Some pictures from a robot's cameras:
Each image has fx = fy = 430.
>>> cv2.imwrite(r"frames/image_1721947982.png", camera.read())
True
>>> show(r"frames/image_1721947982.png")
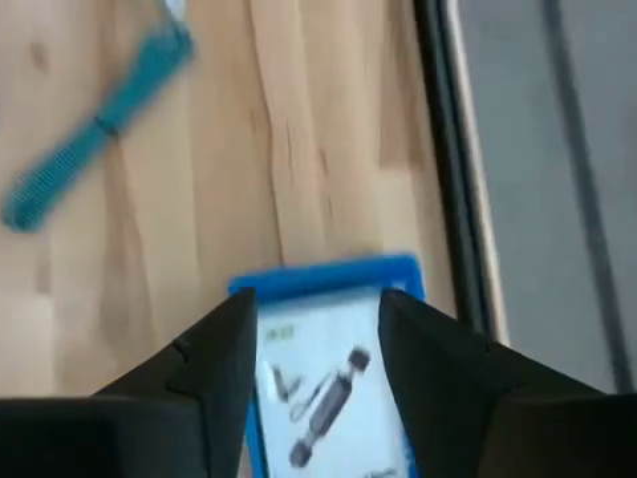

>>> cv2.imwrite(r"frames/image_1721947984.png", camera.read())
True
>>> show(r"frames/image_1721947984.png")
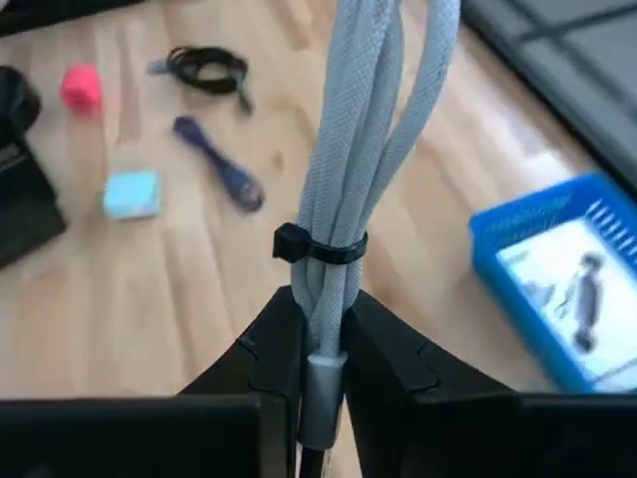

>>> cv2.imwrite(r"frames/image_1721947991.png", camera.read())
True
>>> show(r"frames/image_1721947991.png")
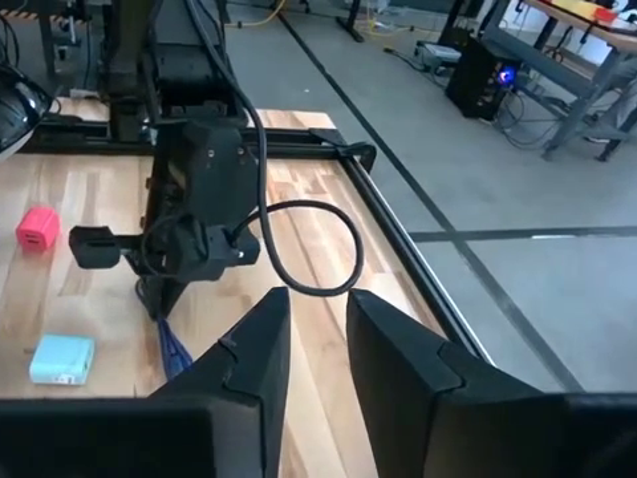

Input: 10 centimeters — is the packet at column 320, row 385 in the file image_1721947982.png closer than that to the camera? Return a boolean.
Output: False
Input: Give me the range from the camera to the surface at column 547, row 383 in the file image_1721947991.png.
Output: ~164.4 centimeters
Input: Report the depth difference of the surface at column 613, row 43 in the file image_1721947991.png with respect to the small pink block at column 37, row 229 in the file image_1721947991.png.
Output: ~217.3 centimeters
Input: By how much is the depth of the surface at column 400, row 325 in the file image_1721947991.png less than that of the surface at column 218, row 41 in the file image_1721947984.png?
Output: 45.2 centimeters
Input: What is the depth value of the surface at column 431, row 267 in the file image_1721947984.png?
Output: ~36.5 centimeters
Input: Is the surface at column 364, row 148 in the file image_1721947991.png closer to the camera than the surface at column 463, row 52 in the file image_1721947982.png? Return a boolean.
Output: False
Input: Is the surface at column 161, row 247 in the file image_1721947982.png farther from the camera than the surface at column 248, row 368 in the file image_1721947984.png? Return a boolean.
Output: True
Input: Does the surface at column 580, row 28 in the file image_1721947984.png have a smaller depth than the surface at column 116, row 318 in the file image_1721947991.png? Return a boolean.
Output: False
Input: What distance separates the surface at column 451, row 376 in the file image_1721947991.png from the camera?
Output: ~6.4 centimeters
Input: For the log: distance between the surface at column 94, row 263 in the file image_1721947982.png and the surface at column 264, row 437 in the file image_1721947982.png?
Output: ~14.4 centimeters
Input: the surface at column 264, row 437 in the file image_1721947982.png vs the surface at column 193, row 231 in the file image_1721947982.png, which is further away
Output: The surface at column 193, row 231 in the file image_1721947982.png
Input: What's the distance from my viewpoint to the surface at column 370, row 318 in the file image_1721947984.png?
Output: ~8.6 centimeters
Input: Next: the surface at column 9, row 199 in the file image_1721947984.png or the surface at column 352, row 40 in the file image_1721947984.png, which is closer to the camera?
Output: The surface at column 352, row 40 in the file image_1721947984.png
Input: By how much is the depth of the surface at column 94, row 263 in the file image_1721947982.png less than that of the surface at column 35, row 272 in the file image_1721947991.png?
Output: 19.5 centimeters
